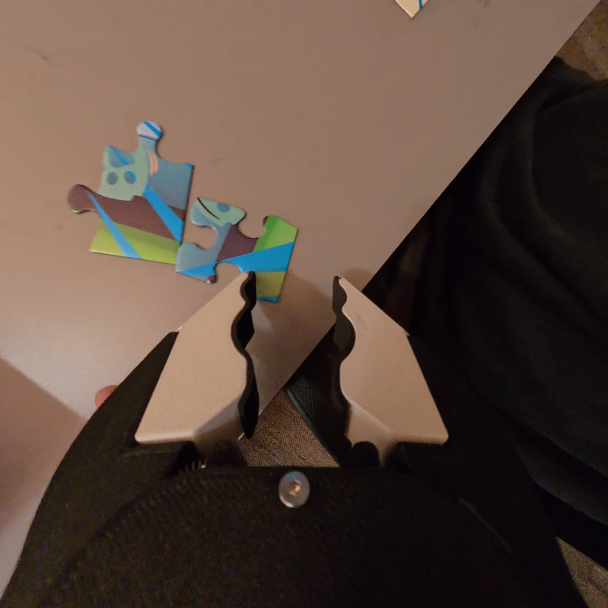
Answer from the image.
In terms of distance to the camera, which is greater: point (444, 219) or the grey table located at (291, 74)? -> point (444, 219)
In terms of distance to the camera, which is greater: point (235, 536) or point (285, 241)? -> point (285, 241)
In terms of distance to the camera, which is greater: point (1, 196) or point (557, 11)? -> point (557, 11)
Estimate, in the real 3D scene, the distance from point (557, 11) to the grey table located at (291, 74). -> 0.212m
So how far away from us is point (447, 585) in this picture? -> 0.040m
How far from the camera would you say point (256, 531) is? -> 0.044m
